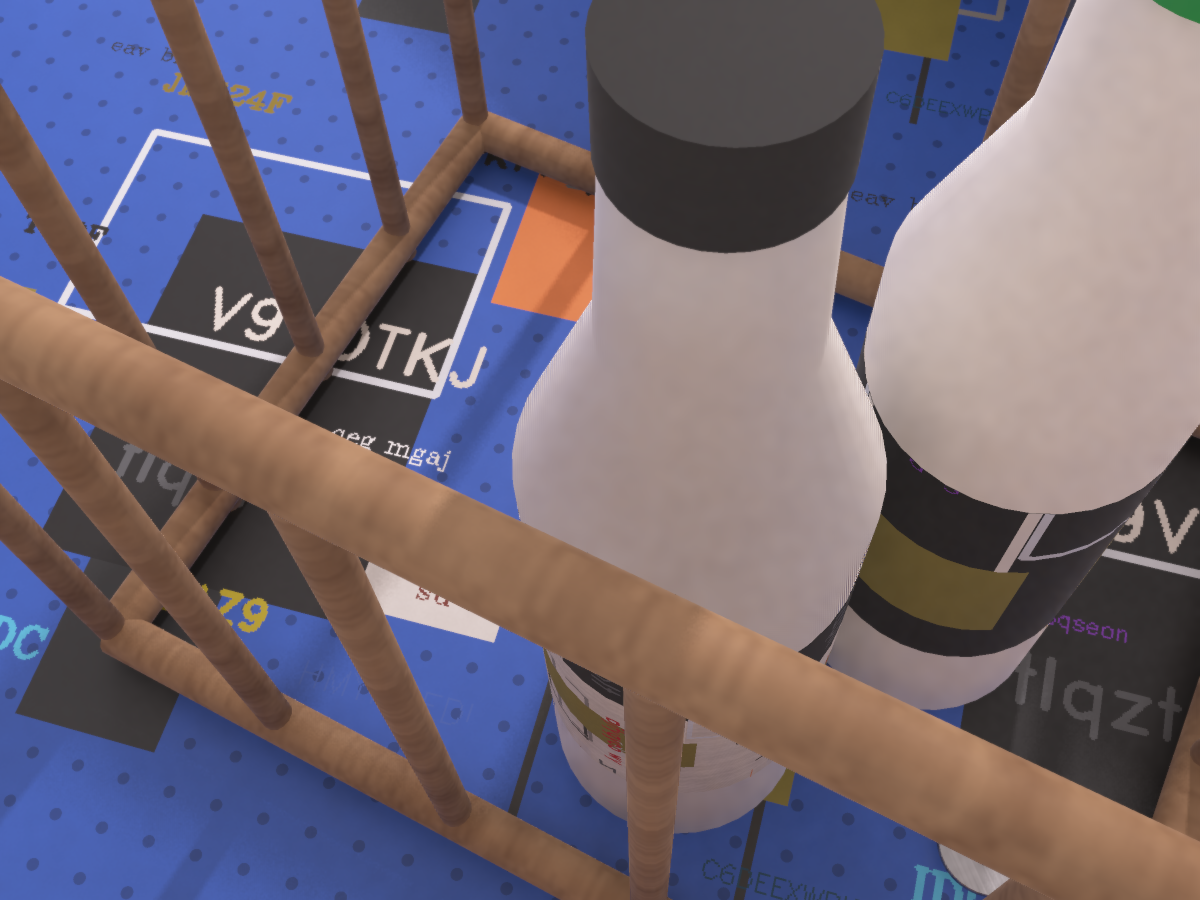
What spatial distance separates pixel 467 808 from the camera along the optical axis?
313mm

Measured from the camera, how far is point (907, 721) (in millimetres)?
141

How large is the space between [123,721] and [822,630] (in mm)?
198

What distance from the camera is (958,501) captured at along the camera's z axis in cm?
24.4

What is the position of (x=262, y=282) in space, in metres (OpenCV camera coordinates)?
(-0.100, -0.050, 0.406)

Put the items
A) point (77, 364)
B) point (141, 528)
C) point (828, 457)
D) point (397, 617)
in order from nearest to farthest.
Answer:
point (77, 364) → point (828, 457) → point (141, 528) → point (397, 617)

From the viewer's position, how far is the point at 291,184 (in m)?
0.423

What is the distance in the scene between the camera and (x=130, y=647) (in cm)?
34.0

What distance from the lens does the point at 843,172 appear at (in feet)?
0.468

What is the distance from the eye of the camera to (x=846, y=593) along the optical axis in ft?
0.740

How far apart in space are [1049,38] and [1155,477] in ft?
0.335

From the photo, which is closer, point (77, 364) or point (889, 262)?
point (77, 364)

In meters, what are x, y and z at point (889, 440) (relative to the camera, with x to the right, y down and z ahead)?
(0.052, -0.002, 0.249)

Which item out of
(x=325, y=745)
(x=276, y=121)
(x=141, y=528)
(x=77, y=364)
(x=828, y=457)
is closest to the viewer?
(x=77, y=364)

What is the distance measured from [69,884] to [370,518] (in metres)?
0.222

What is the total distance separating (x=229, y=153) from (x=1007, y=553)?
18.5 cm

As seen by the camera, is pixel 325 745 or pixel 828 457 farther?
pixel 325 745

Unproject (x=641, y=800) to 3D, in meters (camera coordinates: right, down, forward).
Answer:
(0.006, 0.051, 0.200)

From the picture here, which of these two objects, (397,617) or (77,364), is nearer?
(77,364)

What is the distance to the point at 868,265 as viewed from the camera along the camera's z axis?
387 millimetres

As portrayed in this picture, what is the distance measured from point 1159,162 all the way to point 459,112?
29.0 cm

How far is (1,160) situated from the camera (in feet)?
0.793

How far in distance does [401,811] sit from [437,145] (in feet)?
0.685
